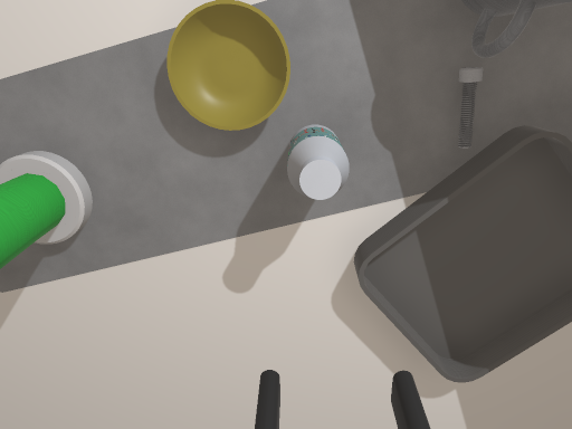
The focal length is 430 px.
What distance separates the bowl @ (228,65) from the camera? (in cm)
37.6 cm
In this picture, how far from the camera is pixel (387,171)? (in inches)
16.1 in
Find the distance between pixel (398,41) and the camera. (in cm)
37.0 cm
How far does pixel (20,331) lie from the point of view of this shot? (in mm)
483 mm
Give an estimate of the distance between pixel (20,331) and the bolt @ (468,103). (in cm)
52.1 cm
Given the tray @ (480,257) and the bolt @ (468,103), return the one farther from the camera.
the tray
